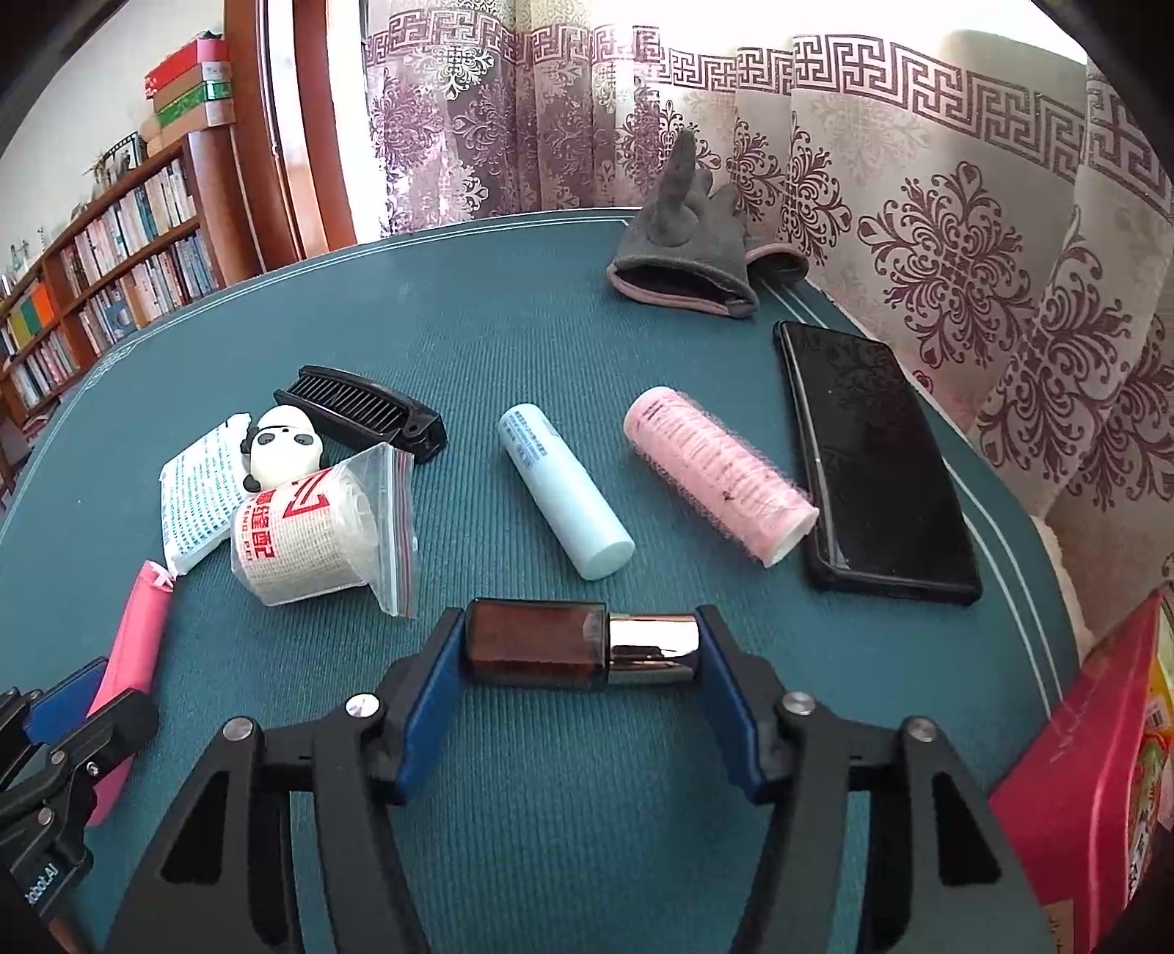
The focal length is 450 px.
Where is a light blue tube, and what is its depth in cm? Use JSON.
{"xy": [564, 493], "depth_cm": 13.5}
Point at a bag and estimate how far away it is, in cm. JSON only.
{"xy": [315, 539], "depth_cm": 10.8}
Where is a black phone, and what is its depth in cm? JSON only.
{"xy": [873, 454], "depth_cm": 15.4}
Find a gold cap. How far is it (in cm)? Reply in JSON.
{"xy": [654, 649], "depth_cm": 10.3}
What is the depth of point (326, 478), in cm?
11.5
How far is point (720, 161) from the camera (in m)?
0.388
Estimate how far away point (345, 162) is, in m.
1.563
